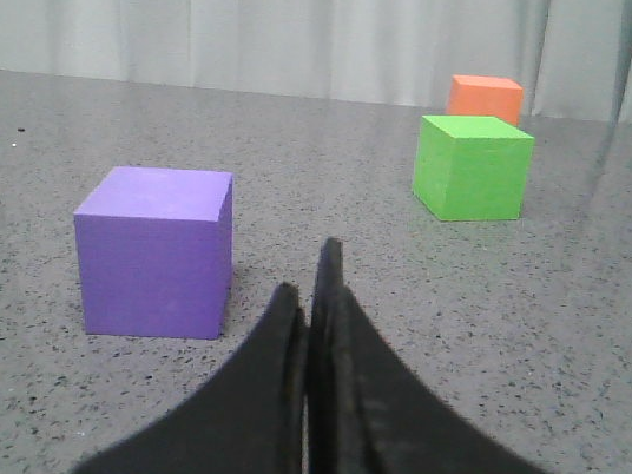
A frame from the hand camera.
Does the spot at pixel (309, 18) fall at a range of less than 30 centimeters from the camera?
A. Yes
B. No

B.

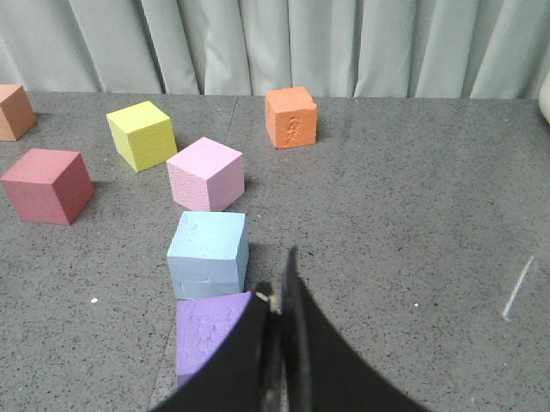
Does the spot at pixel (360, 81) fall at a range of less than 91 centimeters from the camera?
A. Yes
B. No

A.

